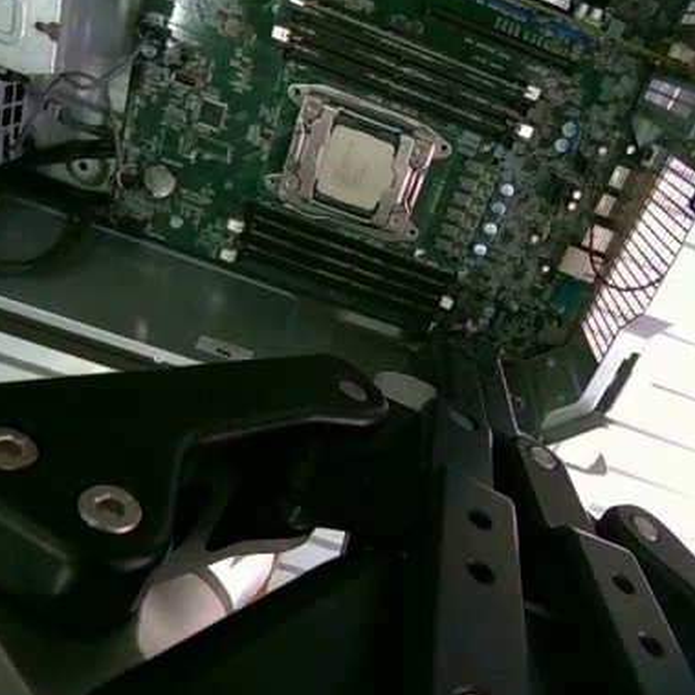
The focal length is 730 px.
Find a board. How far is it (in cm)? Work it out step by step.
Pixel: (426, 202)
Endpoints: (128, 100), (616, 174)
Size in pixels = sqrt((616 - 128)^2 + (174 - 100)^2) = 494 px
Physical size: about 29.8 cm
Distance from the camera = focal length * physical size / size in pixels = 730 * 29.8 / 494 = 44.0 cm
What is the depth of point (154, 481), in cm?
8.1
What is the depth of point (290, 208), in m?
0.46
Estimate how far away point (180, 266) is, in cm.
46.5
